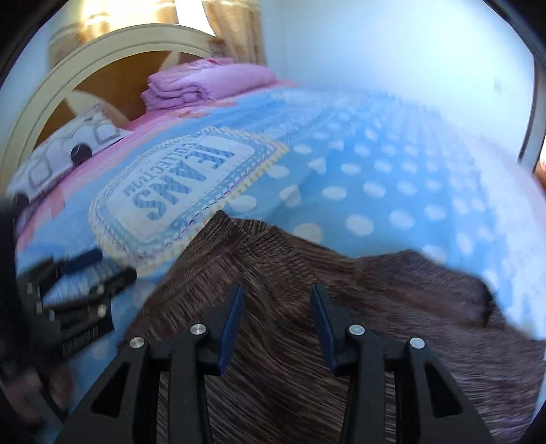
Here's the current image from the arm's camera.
Compute the depth of the point at (x=449, y=236) in camera coordinates. Round it. Answer: 18 centimetres.
Let me know the depth of the point at (x=252, y=168). Round it. Answer: 28 centimetres.
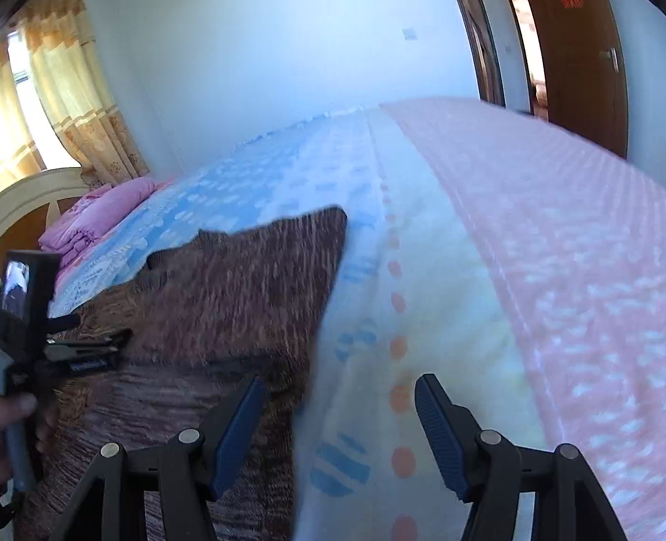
Compute the depth of the point at (x=385, y=483) in camera coordinates. Round it. Answer: 10 centimetres.
Let me know the depth of the point at (x=377, y=282). Round it. Answer: 20 centimetres.
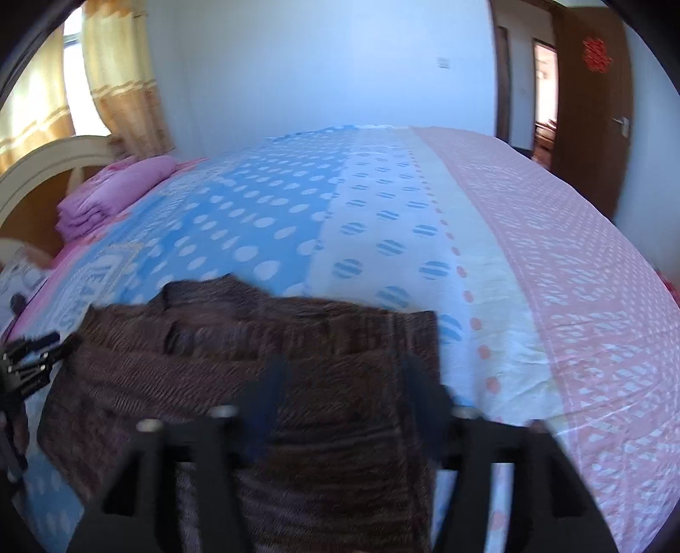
Compute the depth of the point at (x=414, y=166) in camera coordinates. Round it. Answer: 49 centimetres.
Let me know the depth of the point at (x=506, y=123). Round it. Answer: 252 centimetres.
